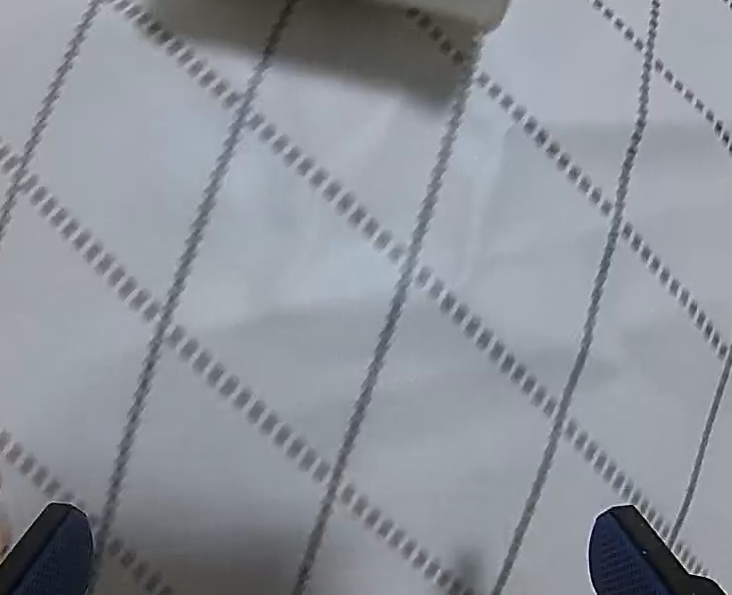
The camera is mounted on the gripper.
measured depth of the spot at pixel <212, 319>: 17 cm
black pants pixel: black pants not found
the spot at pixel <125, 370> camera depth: 16 cm
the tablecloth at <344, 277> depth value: 17 cm
